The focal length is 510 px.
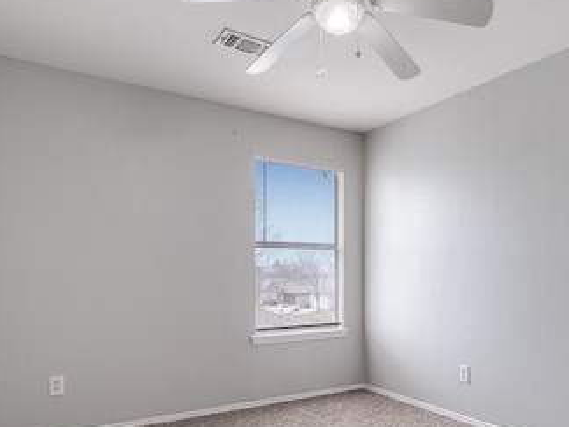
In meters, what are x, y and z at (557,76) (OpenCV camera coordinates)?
(1.66, -0.83, 2.98)

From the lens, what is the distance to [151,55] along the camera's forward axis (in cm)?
334

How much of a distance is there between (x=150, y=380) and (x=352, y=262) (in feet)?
6.41

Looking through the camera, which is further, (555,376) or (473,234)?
(473,234)

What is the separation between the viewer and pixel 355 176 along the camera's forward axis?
470 centimetres

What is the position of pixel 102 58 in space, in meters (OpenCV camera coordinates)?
(-1.08, -0.93, 3.46)

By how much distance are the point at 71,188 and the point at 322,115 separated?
1.95 meters

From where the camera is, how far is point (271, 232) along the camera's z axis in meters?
4.35

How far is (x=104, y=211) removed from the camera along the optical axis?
3698mm

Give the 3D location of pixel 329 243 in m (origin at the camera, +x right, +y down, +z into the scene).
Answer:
(0.43, 0.28, 4.60)

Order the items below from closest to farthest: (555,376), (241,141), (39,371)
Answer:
(555,376)
(39,371)
(241,141)

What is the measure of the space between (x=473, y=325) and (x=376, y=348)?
1.18 m

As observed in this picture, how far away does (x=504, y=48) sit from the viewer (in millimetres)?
2965

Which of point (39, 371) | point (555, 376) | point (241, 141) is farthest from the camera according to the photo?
point (241, 141)

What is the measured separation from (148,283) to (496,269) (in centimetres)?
244

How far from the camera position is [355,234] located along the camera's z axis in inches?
183

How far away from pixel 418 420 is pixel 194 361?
1.72m

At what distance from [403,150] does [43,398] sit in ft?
10.4

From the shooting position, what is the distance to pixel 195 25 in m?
2.91

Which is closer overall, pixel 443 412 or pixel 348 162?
pixel 443 412

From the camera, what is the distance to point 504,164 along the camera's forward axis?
3.30 meters

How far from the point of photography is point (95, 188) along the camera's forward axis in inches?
145
